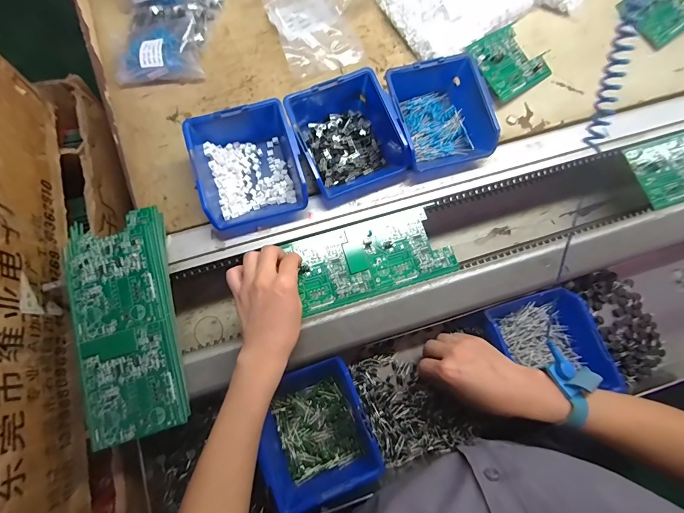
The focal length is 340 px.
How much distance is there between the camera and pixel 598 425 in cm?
35.1

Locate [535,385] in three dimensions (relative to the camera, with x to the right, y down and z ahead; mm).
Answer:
(196, 130, 344)

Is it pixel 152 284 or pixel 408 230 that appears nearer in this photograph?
pixel 152 284

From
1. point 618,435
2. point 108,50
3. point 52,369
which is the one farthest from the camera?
point 108,50

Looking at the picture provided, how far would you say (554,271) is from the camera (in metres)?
0.432

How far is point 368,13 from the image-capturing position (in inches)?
19.71

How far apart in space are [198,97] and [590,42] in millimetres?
603

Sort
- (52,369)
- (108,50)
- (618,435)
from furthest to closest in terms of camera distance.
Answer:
(108,50) > (52,369) > (618,435)

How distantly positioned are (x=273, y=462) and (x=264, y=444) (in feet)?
0.096

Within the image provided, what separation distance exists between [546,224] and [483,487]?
0.450m

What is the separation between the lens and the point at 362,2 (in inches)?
19.76

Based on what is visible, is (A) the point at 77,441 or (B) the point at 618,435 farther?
(A) the point at 77,441

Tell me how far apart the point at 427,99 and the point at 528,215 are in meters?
0.274

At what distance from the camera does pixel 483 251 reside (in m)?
0.546

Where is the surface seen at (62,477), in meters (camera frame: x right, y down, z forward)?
(-0.303, 0.239, 0.368)

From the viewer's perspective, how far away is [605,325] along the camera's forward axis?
469 millimetres

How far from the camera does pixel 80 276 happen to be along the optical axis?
372mm

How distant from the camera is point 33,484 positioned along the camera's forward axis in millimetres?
331

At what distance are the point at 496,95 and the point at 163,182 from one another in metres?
0.471

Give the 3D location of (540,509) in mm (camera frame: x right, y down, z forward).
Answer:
(134, 171, 230)

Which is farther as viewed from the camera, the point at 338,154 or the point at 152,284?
the point at 338,154

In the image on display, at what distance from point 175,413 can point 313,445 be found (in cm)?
16.4

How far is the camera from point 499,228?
554mm
